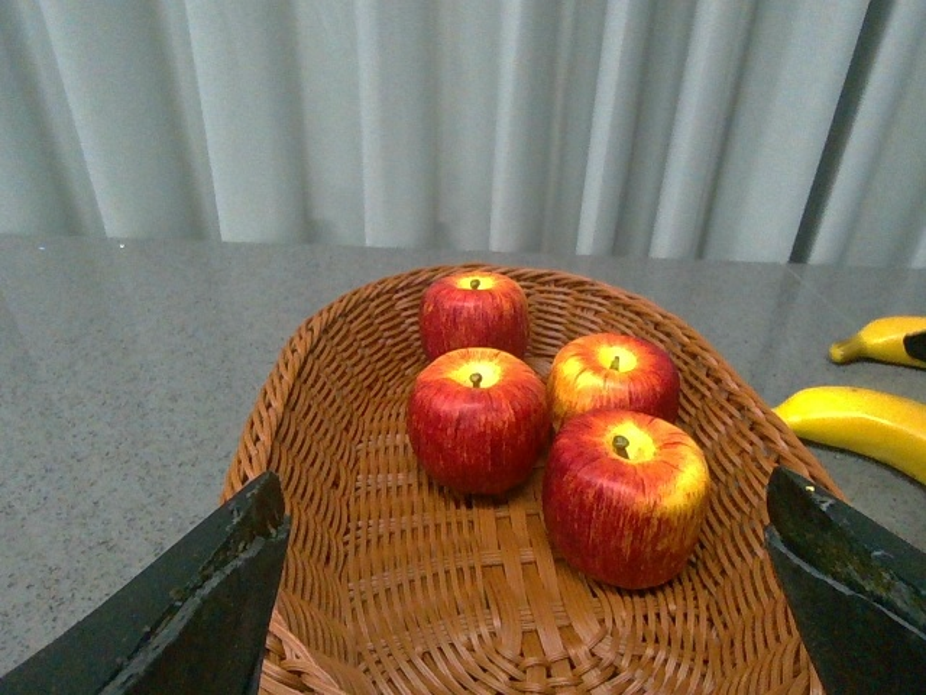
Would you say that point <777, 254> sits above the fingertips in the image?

Yes

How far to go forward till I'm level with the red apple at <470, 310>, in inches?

9.0 inches

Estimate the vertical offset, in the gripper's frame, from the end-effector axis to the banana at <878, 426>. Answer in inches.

Down: 5.3 inches

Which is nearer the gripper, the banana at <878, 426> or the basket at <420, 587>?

The basket

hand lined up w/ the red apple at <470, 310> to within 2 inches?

No

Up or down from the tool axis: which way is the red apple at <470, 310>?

Down

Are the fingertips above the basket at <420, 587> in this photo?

Yes

